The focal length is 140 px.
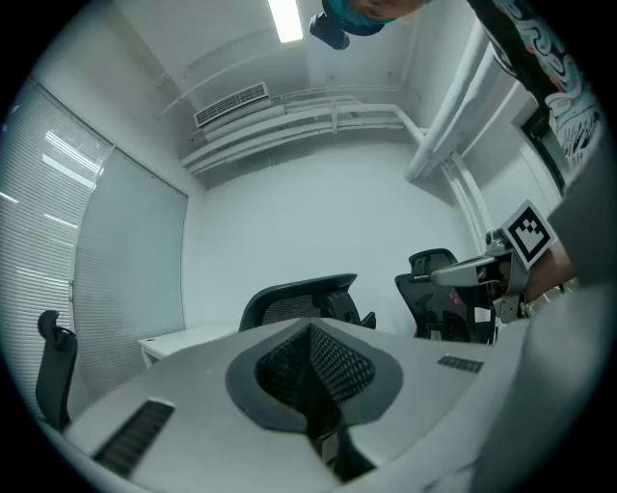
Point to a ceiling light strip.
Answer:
(284,19)

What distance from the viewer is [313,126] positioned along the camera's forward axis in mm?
1419

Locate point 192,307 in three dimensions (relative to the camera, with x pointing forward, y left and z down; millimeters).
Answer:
(1343, 1331, 717)

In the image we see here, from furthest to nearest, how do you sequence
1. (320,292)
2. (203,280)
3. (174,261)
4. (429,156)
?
(203,280) → (174,261) → (429,156) → (320,292)

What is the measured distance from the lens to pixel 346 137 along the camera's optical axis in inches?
68.78

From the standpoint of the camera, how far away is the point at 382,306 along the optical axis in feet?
4.063

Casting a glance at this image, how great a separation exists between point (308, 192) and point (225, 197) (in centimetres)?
116.4

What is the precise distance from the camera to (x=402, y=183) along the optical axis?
147.7 cm

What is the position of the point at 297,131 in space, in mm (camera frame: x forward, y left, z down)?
(1448, 125, -1340)

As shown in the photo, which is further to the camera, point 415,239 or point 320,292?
point 415,239

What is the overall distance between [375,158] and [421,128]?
664 millimetres

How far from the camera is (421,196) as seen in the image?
1406 mm

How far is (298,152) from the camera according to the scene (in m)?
1.793

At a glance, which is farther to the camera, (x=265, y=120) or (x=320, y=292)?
(x=265, y=120)

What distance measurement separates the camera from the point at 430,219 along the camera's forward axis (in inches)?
52.59

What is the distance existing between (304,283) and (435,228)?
5.827ft

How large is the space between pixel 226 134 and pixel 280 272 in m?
1.740

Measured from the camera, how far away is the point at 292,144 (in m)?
1.846
